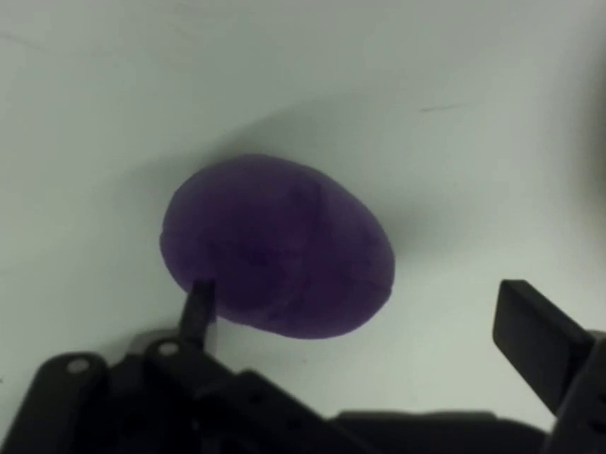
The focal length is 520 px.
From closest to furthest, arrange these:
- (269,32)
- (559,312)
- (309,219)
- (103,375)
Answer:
(103,375) < (559,312) < (309,219) < (269,32)

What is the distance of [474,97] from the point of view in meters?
0.221

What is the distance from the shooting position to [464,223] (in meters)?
0.230

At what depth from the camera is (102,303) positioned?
229 mm

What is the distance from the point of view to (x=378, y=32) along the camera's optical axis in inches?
8.46

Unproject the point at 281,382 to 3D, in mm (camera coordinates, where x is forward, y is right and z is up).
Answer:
(239, -11, -72)

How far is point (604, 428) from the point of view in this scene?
0.293 ft

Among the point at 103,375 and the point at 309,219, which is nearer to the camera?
the point at 103,375

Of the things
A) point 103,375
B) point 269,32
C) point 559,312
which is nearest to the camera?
point 103,375

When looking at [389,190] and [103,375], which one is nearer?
[103,375]

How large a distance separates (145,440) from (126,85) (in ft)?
0.499

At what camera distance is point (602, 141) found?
22.7 cm

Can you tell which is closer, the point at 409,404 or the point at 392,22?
the point at 392,22

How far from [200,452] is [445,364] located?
0.167 m

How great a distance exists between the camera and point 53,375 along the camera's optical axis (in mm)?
100

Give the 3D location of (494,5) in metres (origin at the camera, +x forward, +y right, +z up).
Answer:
(0.215, 0.075, 0.088)

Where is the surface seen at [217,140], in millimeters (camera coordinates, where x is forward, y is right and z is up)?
(219, -37, 37)

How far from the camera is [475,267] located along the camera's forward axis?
23.4 cm

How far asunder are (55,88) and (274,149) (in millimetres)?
97

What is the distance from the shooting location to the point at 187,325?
0.413 ft

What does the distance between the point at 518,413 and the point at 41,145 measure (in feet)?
0.805

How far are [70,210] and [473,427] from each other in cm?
18.8

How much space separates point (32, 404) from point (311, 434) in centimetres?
5.2
